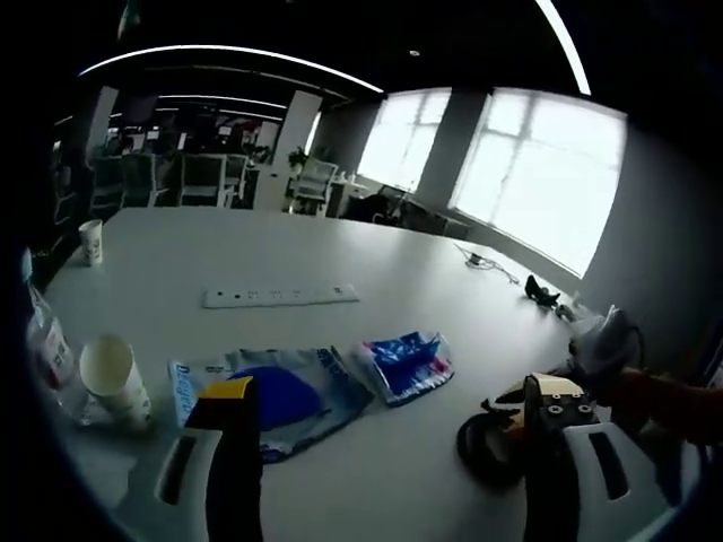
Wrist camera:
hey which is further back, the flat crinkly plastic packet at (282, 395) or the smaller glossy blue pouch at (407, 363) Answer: The smaller glossy blue pouch
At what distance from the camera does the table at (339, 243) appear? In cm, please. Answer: 72.1 cm
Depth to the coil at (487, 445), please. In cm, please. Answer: 21.9 cm
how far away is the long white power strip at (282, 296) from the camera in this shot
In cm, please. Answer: 38.6 cm
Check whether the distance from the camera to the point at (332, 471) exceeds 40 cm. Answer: No
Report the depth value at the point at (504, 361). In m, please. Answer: 0.411 m
